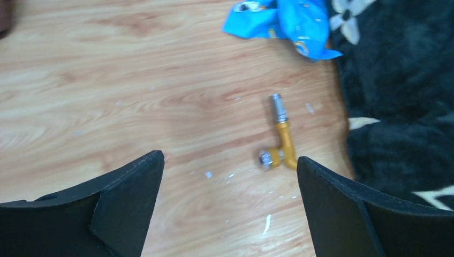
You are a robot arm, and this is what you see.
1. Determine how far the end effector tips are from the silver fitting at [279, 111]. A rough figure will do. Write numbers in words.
Thirty centimetres
